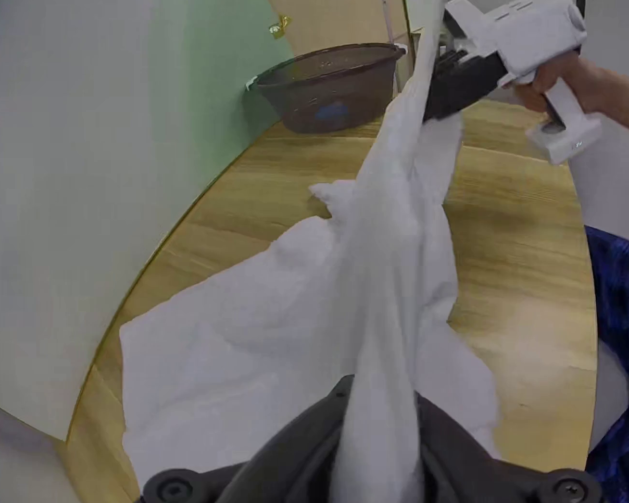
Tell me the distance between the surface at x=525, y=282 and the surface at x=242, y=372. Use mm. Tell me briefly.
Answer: About 340 mm.
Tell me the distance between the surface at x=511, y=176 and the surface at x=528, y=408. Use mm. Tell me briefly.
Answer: About 359 mm.
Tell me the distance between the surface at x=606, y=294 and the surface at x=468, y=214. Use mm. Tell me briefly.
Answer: About 238 mm.
